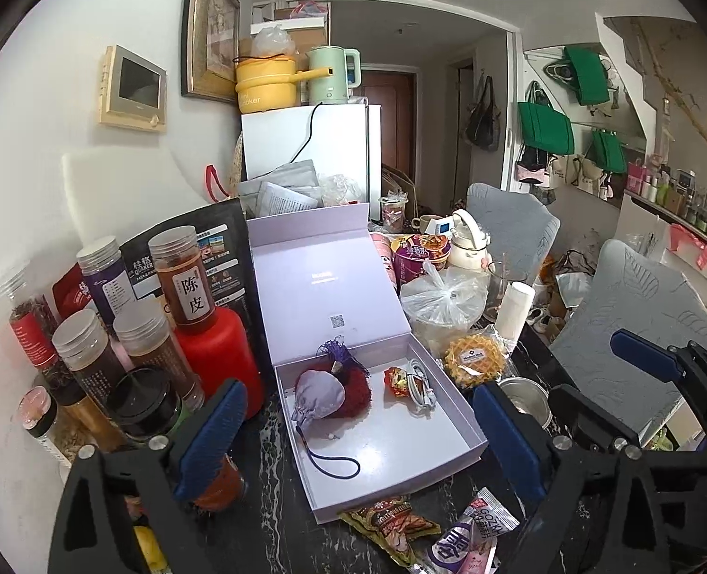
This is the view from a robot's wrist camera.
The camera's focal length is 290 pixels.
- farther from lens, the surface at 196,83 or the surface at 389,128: the surface at 389,128
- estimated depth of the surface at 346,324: 446 mm
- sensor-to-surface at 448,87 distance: 2593 mm
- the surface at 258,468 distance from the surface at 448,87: 3585 mm
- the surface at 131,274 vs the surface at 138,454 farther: the surface at 131,274
